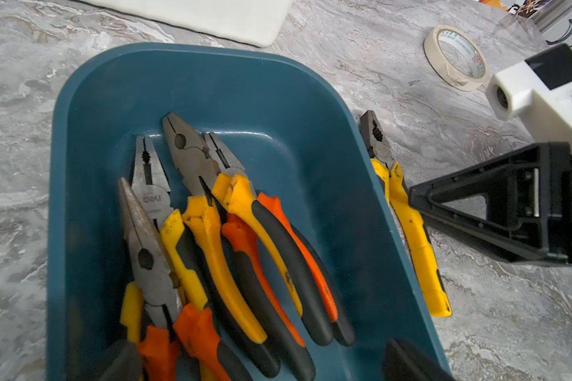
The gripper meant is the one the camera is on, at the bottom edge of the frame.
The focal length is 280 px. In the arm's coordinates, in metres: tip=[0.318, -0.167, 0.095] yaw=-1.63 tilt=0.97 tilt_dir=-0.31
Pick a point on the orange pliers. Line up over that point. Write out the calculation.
Orange pliers: pixel (182, 322)
Going straight down, the gripper lands at: (230, 355)
Error right in the picture ~ -0.024 m
Error up in the picture ~ 0.014 m
Picture right, in the arm's axes = (cos(yaw), sin(yaw)) = (cos(-1.63), sin(-1.63)) = (-0.059, -0.998)
Picture up, in the arm's axes = (-sin(yaw), cos(yaw)) = (0.998, -0.059)
Move = error right * picture right + error up * picture up = -0.024 * (-0.059, -0.998) + 0.014 * (0.998, -0.059) = (0.015, 0.023) m
New position = tip + move = (0.318, -0.167) + (0.015, 0.023) = (0.333, -0.144) m
Length of the move = sqrt(0.015**2 + 0.023**2) = 0.027 m
Lined up already (within 0.02 m)? 0.027 >= 0.02, so no
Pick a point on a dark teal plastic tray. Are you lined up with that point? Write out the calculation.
Dark teal plastic tray: pixel (252, 96)
Going straight down, the gripper lands at: (230, 355)
Error right in the picture ~ 0.008 m
Error up in the picture ~ 0.154 m
Picture right, in the arm's axes = (cos(yaw), sin(yaw)) = (cos(-1.63), sin(-1.63)) = (-0.059, -0.998)
Picture up, in the arm's axes = (-sin(yaw), cos(yaw)) = (0.998, -0.059)
Move = error right * picture right + error up * picture up = 0.008 * (-0.059, -0.998) + 0.154 * (0.998, -0.059) = (0.153, -0.017) m
New position = tip + move = (0.318, -0.167) + (0.153, -0.017) = (0.471, -0.184) m
Length of the move = sqrt(0.153**2 + (-0.017)**2) = 0.154 m
Lined up (within 0.02 m)? 0.154 >= 0.02, so no
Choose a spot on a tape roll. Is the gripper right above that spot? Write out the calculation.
Tape roll: pixel (460, 77)
Going straight down, the gripper lands at: (230, 355)
Error right in the picture ~ 0.285 m
Error up in the picture ~ 0.286 m
Picture right, in the arm's axes = (cos(yaw), sin(yaw)) = (cos(-1.63), sin(-1.63)) = (-0.059, -0.998)
Picture up, in the arm's axes = (-sin(yaw), cos(yaw)) = (0.998, -0.059)
Move = error right * picture right + error up * picture up = 0.285 * (-0.059, -0.998) + 0.286 * (0.998, -0.059) = (0.269, -0.301) m
New position = tip + move = (0.318, -0.167) + (0.269, -0.301) = (0.587, -0.468) m
Length of the move = sqrt(0.269**2 + (-0.301)**2) = 0.404 m
Lined up (within 0.02 m)? 0.404 >= 0.02, so no
